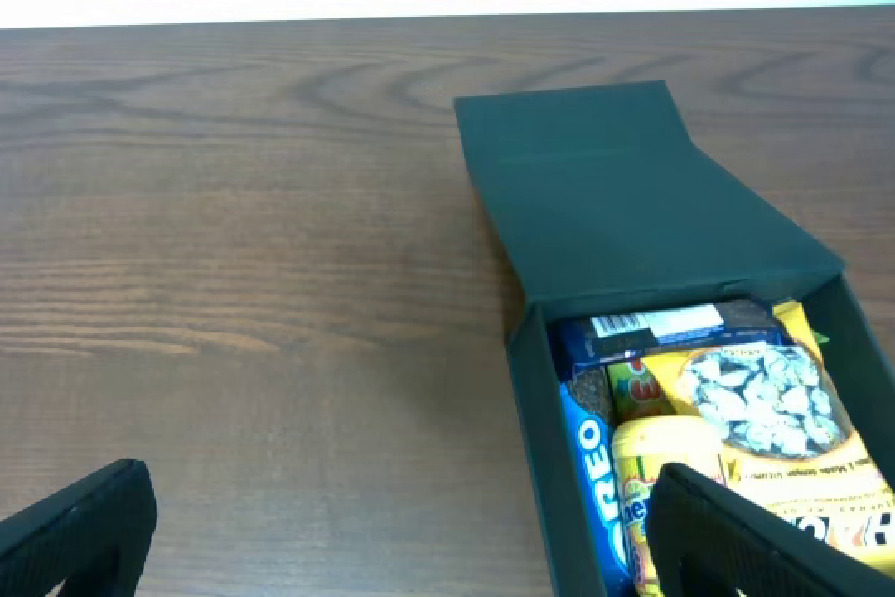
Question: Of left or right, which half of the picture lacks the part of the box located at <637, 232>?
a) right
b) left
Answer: b)

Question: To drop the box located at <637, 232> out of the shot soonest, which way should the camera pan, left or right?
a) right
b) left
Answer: b)

